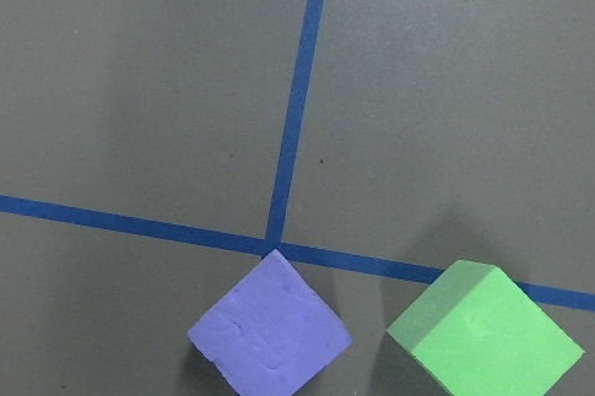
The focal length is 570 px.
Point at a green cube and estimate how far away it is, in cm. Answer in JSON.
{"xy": [482, 346], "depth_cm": 27.4}
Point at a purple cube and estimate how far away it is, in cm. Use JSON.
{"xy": [270, 336], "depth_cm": 28.1}
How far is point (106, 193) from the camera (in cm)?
34.4
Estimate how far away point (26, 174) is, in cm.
34.6
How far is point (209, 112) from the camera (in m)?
0.343
